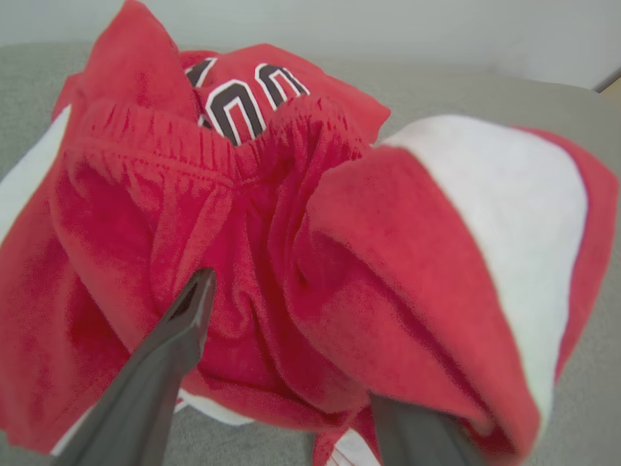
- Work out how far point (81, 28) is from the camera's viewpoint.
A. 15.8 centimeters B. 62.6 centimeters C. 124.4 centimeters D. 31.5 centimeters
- D
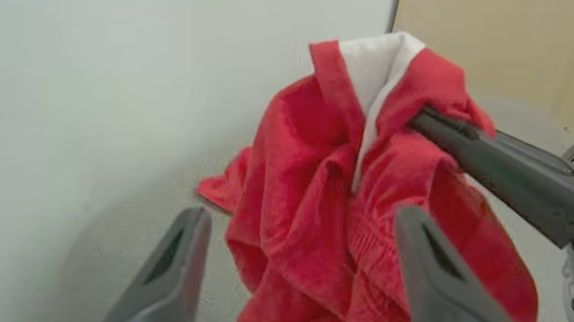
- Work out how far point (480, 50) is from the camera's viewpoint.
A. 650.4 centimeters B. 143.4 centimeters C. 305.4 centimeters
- B
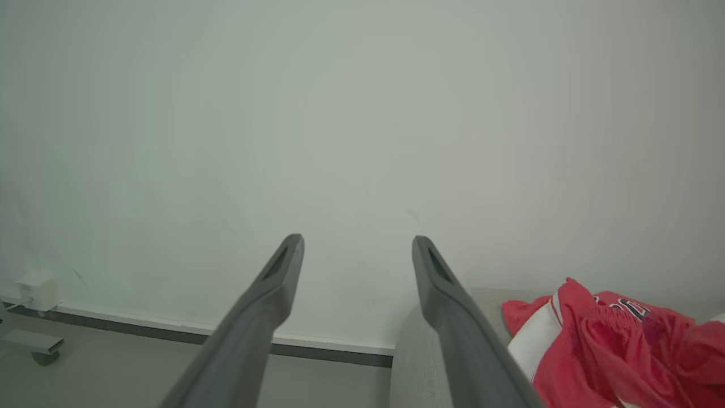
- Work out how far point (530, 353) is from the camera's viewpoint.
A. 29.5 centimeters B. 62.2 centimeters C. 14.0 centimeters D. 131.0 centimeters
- A
